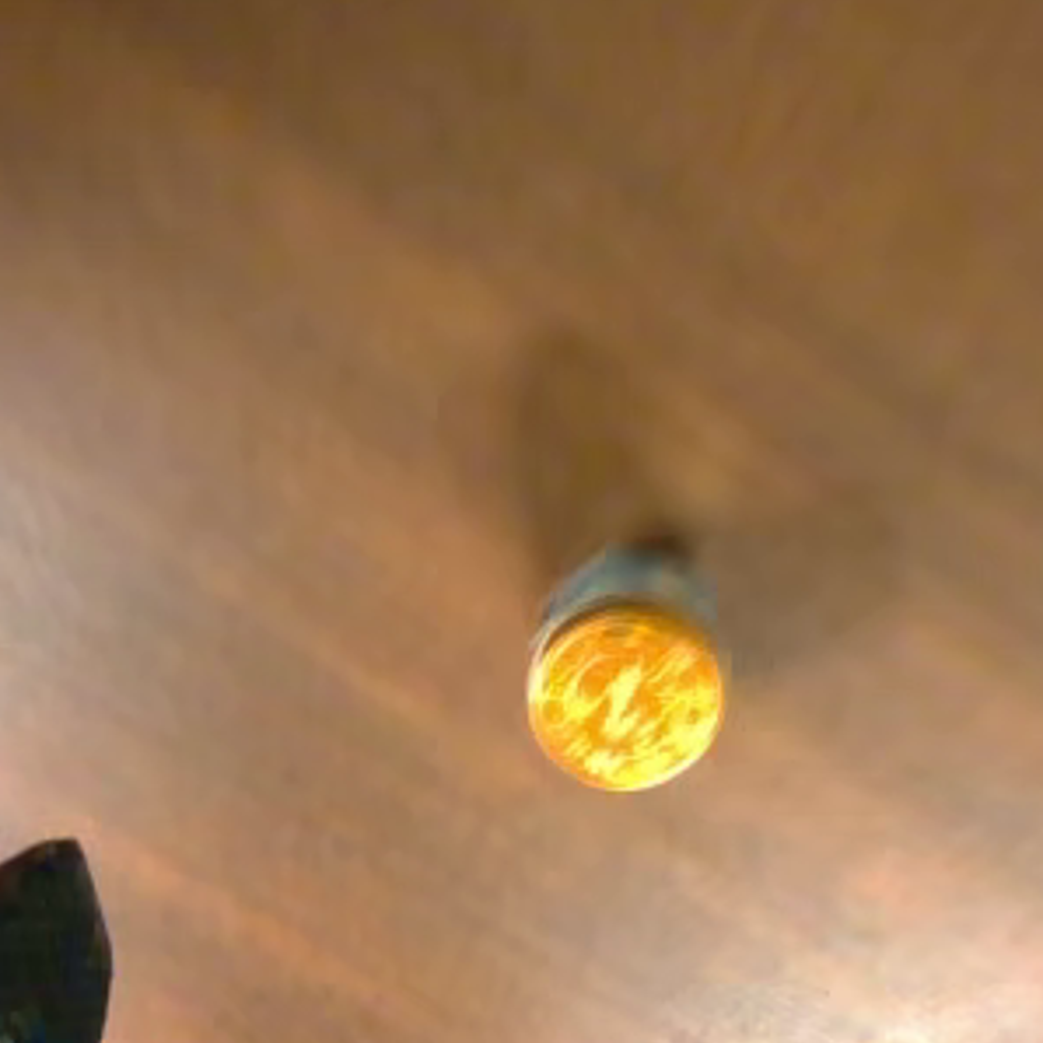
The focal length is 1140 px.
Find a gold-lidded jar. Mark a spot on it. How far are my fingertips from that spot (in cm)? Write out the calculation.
Where the fingertips would meet: pixel (655, 899), depth ≈ 9.5 cm
Gold-lidded jar: pixel (628, 663), depth ≈ 23.9 cm
Forward = object depth − fingertip depth = 23.9 − 9.5 = 14.4 cm
Right of the fingertips ≈ -0.7 cm
Down from the fingertips ≈ 0.1 cm
Distance = √(forward² + right² + down²) = √(14.4² + (-0.7)² + 0.1²) = 14.4 cm
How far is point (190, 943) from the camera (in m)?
0.31
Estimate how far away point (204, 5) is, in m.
0.27
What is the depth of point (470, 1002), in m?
0.31
